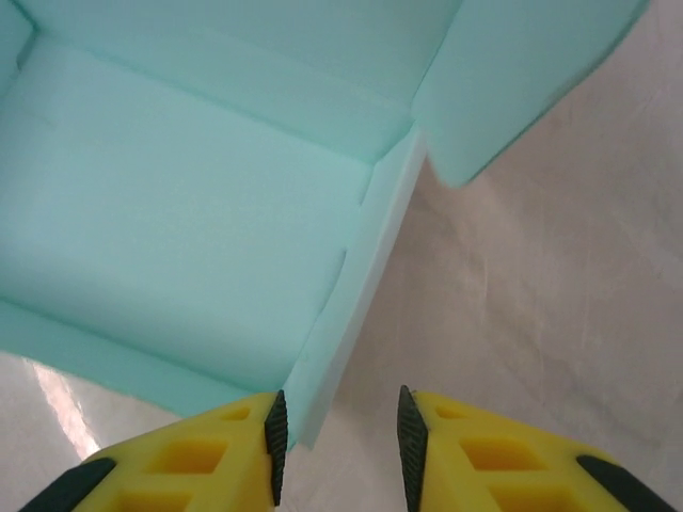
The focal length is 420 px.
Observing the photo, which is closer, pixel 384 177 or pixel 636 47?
pixel 384 177

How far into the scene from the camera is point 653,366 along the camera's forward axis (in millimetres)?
171

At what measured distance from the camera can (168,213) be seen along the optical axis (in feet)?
0.517

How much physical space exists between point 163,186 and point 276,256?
0.051 meters

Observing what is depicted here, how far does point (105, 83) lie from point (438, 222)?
14.1cm

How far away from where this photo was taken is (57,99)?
158 mm

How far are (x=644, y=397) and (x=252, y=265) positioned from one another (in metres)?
0.167

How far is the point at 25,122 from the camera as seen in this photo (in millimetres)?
156

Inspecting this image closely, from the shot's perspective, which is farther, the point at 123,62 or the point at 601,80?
the point at 601,80

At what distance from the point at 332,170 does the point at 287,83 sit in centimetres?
3.9

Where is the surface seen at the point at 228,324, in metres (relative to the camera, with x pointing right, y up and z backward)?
(-0.040, -0.025, -0.156)

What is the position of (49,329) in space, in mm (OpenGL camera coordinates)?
(-102, -25, -147)

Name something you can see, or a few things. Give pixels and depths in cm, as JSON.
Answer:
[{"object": "box", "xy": [183, 213], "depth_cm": 15.8}, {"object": "raised side wall", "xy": [352, 289], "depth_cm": 15.6}]

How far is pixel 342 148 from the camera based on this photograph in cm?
16.4

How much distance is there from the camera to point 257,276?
0.158 metres

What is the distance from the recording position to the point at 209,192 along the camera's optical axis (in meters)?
0.160

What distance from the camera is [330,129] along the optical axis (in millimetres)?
154
